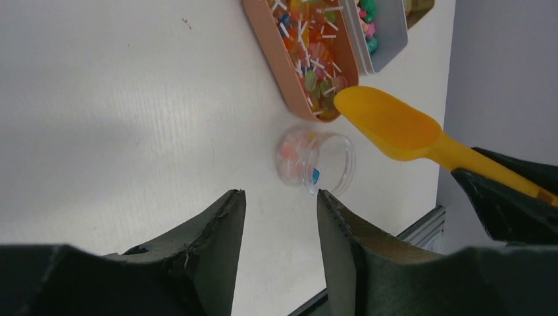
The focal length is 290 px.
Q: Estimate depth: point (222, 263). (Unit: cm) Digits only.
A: 10
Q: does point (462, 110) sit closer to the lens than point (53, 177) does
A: no
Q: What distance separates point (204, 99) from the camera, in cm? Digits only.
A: 30
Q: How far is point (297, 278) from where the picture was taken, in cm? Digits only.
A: 44
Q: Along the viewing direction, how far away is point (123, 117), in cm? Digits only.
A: 25
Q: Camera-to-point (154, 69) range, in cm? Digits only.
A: 26
